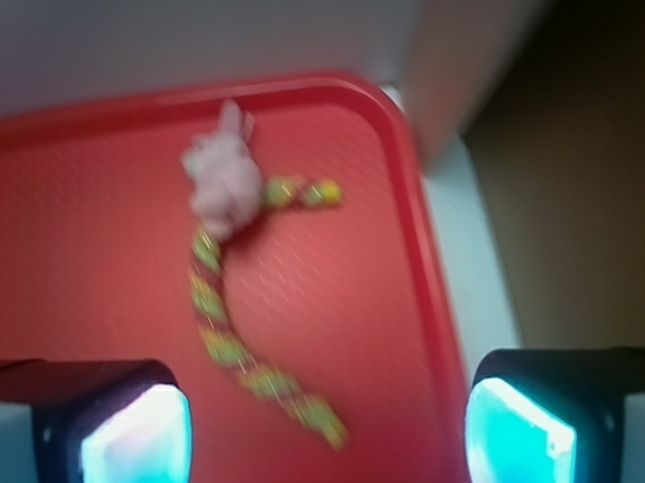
distance camera the spot at [332, 175]
=> Along the camera's viewing axis, the spot at [332, 175] is 10.7 in out.
Is the spot at [335, 111] more in the foreground than the spot at [366, 406]?
=> No
Estimate the camera's range to the spot at [312, 77].
=> The z-distance from the camera to the spot at [312, 77] is 10.9 in.
